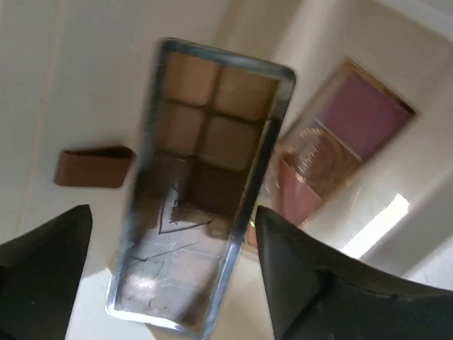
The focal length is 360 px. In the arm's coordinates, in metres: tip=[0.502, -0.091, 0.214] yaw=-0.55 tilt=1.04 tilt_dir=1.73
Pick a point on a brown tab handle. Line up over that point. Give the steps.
Brown tab handle: pixel (94, 167)
Spot straight below the gripper: (171, 215)
Gap right in the image ≈ -0.042 m
Gap up in the image ≈ 0.017 m
Image right, in the arm's axes = (cos(yaw), sin(yaw)) = (cos(-0.55), sin(-0.55)) = (0.853, -0.523)
Image up, in the arm's axes = (-sin(yaw), cos(yaw)) = (0.523, 0.853)
Move = gap right * image right + gap up * image up = -0.042 * (0.853, -0.523) + 0.017 * (0.523, 0.853) = (-0.027, 0.036) m
Target = tip + move = (0.502, -0.091) + (-0.027, 0.036) = (0.475, -0.055) m
Length of the move = sqrt((-0.027)^2 + 0.036^2) = 0.045 m
Lined up already (within 0.02 m)? 0.045 >= 0.02, so no
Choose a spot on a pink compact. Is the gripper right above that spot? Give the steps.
Pink compact: pixel (346, 131)
Spot straight below the gripper: (171, 215)
Gap right in the image ≈ 0.024 m
Gap up in the image ≈ 0.034 m
Image right, in the arm's axes = (cos(yaw), sin(yaw)) = (cos(-0.55), sin(-0.55)) = (0.853, -0.523)
Image up, in the arm's axes = (-sin(yaw), cos(yaw)) = (0.523, 0.853)
Move = gap right * image right + gap up * image up = 0.024 * (0.853, -0.523) + 0.034 * (0.523, 0.853) = (0.038, 0.016) m
Target = tip + move = (0.502, -0.091) + (0.038, 0.016) = (0.540, -0.075) m
Length of the move = sqrt(0.038^2 + 0.016^2) = 0.041 m
Lined up (within 0.02 m)? 0.041 >= 0.02, so no
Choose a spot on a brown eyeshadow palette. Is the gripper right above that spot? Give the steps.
Brown eyeshadow palette: pixel (200, 181)
Spot straight below the gripper: (171, 215)
Gap right in the image ≈ 0.016 m
Gap up in the image ≈ 0.017 m
Image right, in the arm's axes = (cos(yaw), sin(yaw)) = (cos(-0.55), sin(-0.55)) = (0.853, -0.523)
Image up, in the arm's axes = (-sin(yaw), cos(yaw)) = (0.523, 0.853)
Move = gap right * image right + gap up * image up = 0.016 * (0.853, -0.523) + 0.017 * (0.523, 0.853) = (0.023, 0.006) m
Target = tip + move = (0.502, -0.091) + (0.023, 0.006) = (0.525, -0.085) m
Length of the move = sqrt(0.023^2 + 0.006^2) = 0.024 m
Lined up (within 0.02 m)? 0.024 >= 0.02, so no
